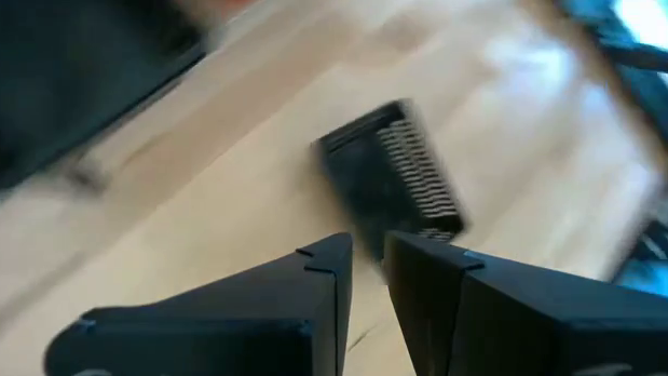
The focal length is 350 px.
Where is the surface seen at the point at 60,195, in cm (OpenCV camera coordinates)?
(-24.0, 0.6, 30.1)

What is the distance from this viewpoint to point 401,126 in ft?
1.35

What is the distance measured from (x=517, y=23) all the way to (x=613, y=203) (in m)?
0.34

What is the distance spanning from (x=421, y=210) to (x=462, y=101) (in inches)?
7.22

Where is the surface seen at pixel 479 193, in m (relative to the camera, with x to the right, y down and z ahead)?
(0.199, 0.008, 0.477)

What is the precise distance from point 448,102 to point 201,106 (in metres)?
0.32

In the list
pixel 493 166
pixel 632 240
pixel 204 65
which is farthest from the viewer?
pixel 632 240

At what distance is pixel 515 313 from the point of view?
0.05m

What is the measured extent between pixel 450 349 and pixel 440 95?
0.46 meters

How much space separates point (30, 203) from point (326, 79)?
12.24 inches

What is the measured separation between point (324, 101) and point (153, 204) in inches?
8.40

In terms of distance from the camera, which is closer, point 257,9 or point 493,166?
point 257,9

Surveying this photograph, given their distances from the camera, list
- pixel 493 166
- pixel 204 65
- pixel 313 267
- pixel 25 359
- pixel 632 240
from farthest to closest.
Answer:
1. pixel 632 240
2. pixel 493 166
3. pixel 204 65
4. pixel 25 359
5. pixel 313 267

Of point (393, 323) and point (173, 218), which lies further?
point (393, 323)

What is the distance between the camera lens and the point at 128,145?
1.074 ft

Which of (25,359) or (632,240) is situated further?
(632,240)

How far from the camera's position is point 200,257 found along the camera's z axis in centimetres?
33.6

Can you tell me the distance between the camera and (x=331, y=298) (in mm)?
60

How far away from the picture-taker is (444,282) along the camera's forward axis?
7.2cm

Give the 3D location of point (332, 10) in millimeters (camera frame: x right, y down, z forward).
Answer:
(-1, -219, 431)

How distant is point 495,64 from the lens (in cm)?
52.7

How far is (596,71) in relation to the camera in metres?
0.63

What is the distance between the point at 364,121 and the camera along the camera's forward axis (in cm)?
40.2
